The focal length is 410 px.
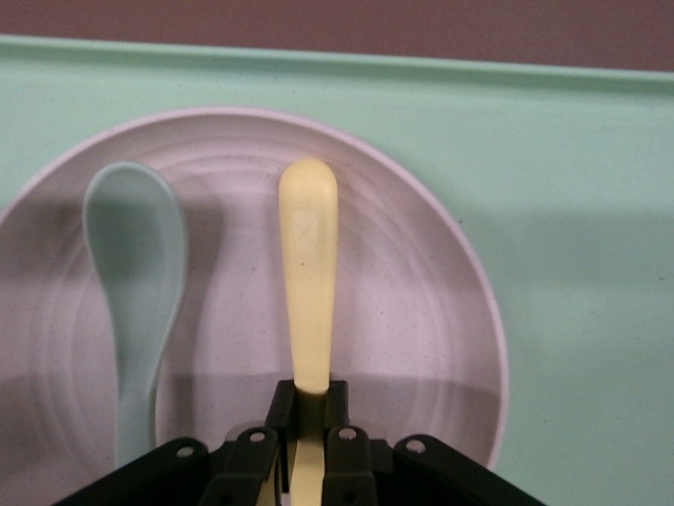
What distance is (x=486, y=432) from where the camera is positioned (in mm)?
162

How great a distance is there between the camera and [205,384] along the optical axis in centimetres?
16.6

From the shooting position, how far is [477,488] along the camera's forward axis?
0.093m

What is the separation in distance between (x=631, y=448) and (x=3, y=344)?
0.257 meters

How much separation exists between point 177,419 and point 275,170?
4.28 inches

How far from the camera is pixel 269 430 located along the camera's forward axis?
0.121 m

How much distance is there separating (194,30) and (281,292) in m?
0.108

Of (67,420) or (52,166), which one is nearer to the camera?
(52,166)

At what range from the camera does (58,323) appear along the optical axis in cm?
15.9

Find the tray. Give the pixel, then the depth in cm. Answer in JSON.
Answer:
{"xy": [590, 264], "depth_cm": 16.5}

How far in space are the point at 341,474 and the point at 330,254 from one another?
0.221 ft

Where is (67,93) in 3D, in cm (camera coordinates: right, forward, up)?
(-10.6, 15.8, 6.3)

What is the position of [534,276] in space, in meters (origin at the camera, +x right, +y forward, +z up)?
(0.079, 0.165, -0.009)

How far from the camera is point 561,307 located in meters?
0.166

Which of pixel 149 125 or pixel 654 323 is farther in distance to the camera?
pixel 654 323

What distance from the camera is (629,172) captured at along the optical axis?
161mm

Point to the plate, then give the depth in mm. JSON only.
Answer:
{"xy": [421, 316], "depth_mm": 165}

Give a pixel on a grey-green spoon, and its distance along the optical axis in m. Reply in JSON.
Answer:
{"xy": [137, 274], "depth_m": 0.155}

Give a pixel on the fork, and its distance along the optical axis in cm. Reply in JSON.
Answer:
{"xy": [308, 264], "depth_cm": 13.7}

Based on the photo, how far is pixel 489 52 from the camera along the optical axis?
0.520 feet
